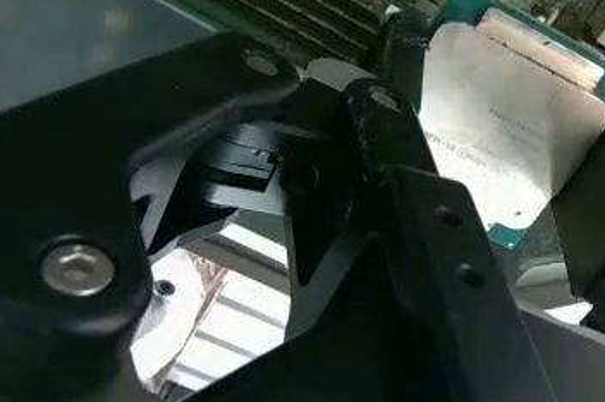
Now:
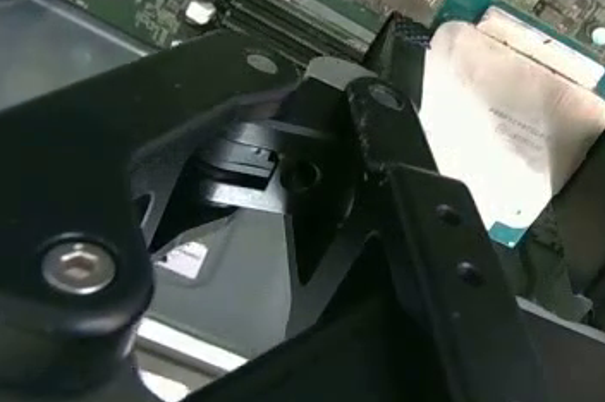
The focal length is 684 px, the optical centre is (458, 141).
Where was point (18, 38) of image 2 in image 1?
out of view
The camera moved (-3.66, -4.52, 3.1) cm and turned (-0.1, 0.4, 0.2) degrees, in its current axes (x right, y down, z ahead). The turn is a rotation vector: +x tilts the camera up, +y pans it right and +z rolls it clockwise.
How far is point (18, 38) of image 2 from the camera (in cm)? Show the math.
Same point in image 1: out of view, so can't triangulate
Estimated depth ~ 26.2 cm
